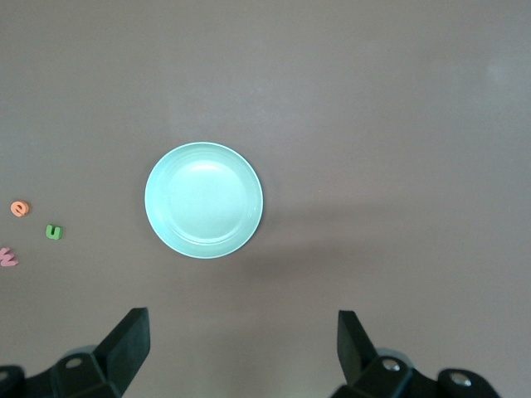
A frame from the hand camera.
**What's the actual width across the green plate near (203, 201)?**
roughly 20 cm

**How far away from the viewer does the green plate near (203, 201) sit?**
roughly 56 cm

